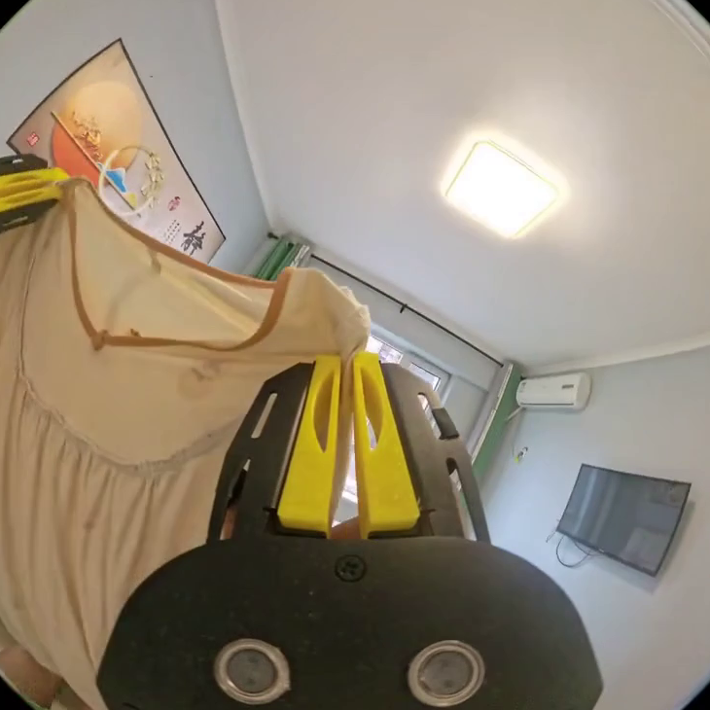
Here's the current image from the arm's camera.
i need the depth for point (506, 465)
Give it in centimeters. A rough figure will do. I'd estimate 283 cm.
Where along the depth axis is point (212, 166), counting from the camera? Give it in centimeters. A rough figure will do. Close to 161 cm.
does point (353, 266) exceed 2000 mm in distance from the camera Yes.
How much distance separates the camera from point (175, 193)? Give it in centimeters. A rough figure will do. Somewhere near 145 cm.
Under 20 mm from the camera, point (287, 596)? No.
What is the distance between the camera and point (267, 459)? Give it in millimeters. That's 70 mm.
